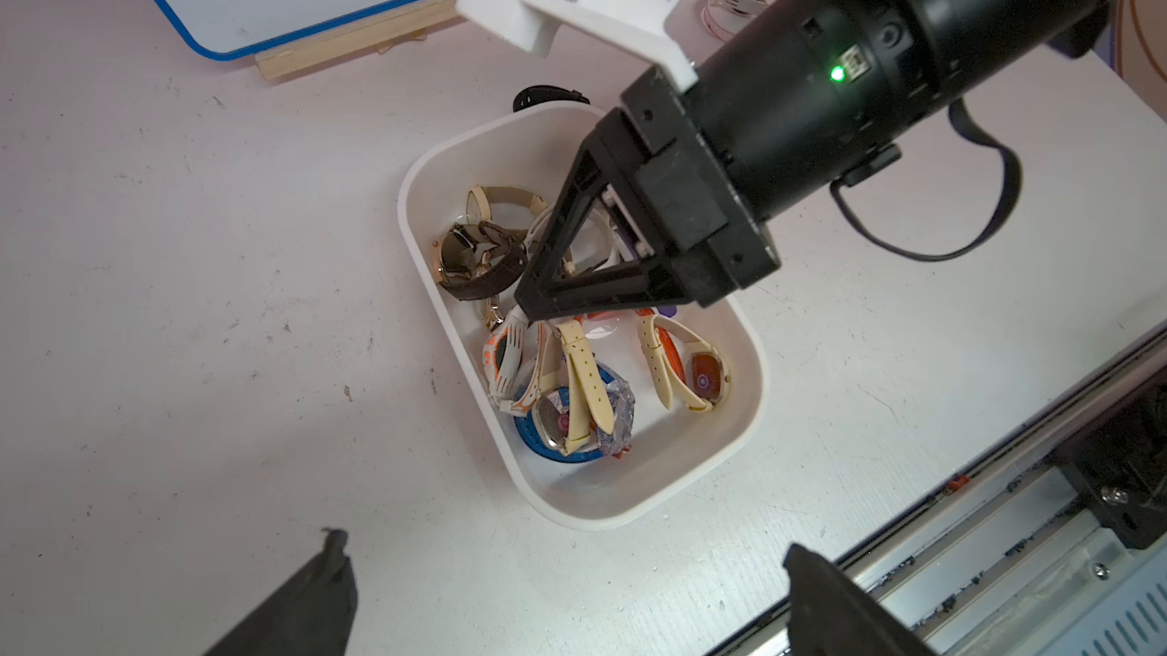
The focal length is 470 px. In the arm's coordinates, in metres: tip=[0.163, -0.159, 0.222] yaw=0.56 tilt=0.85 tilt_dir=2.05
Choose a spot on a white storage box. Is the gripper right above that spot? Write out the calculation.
White storage box: pixel (517, 150)
Going straight down, the gripper lands at: (533, 537)
Offset right in the image ~ -0.017 m
Offset up in the image ~ 0.240 m
Image right, in the arm's axes = (cos(yaw), sin(yaw)) = (cos(0.56), sin(0.56)) = (0.847, 0.531)
Image up, in the arm's axes = (-sin(yaw), cos(yaw)) = (-0.531, 0.847)
Move = offset right * image right + offset up * image up = -0.017 * (0.847, 0.531) + 0.240 * (-0.531, 0.847) = (-0.142, 0.194) m
Target = tip + move = (0.163, -0.159) + (-0.142, 0.194) = (0.021, 0.035) m
Length of the move = sqrt((-0.142)**2 + 0.194**2) = 0.240 m
Lined up (within 0.02 m)? 0.240 >= 0.02, so no
